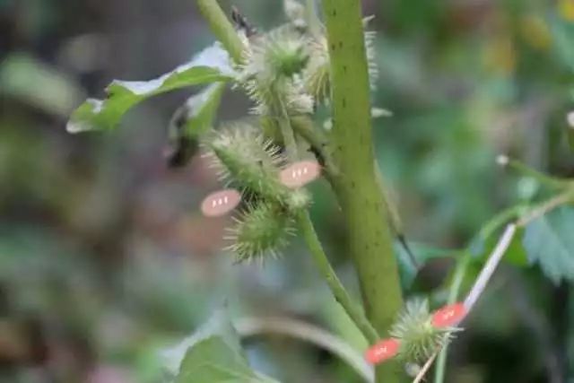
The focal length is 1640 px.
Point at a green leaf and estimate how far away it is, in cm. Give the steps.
Location: (147, 89)
Edge pixels: (66, 126), (228, 56)
Size in pixels = √((228 - 66)² + (126 - 56)²) = 176 px
Real size ≈ 4.2 cm
Depth = focal length · real size / size in pixels = 1640 · 4.2 / 176 = 39.1 cm
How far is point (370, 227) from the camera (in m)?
0.38
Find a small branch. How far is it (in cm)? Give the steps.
Location: (334, 279)
Edge pixels: (298, 217), (372, 343)
Size in pixels = √((372 - 298)² + (343 - 217)²) = 146 px
Real size ≈ 3.4 cm
Depth = focal length · real size / size in pixels = 1640 · 3.4 / 146 = 38.2 cm
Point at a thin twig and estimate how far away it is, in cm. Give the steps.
Location: (490, 266)
Edge pixels: (466, 312), (514, 224)
Size in pixels = √((514 - 466)² + (312 - 224)²) = 100 px
Real size ≈ 2.4 cm
Depth = focal length · real size / size in pixels = 1640 · 2.4 / 100 = 39.4 cm
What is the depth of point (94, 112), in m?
0.40
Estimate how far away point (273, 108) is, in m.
0.38
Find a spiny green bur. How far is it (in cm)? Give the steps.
Location: (254, 167)
Edge pixels: (217, 134), (303, 207)
Size in pixels = √((303 - 217)² + (207 - 134)²) = 113 px
Real size ≈ 2.6 cm
Depth = focal length · real size / size in pixels = 1640 · 2.6 / 113 = 37.7 cm
